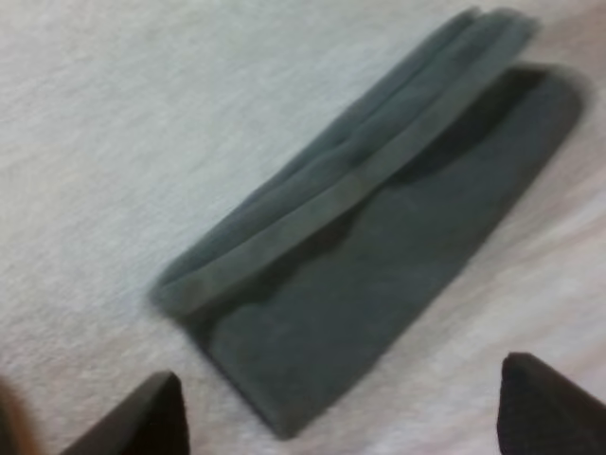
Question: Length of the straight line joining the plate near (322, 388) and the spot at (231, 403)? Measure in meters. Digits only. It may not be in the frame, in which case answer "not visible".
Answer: not visible

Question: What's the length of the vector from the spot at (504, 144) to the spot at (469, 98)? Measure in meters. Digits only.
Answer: 0.042

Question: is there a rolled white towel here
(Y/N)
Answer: N.

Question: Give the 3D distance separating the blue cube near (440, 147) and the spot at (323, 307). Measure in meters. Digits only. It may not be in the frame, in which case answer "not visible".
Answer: not visible

